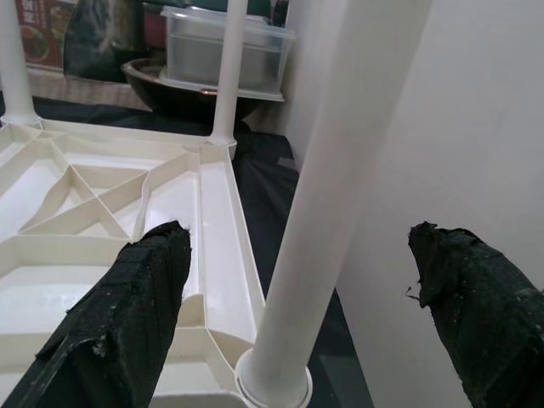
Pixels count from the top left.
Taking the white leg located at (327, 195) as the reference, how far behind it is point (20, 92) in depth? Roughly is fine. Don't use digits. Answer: thirty-five centimetres
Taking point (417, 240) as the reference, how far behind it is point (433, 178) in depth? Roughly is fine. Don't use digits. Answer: twenty centimetres
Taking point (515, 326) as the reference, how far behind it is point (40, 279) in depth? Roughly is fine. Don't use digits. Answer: twenty centimetres
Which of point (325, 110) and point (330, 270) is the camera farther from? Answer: point (330, 270)
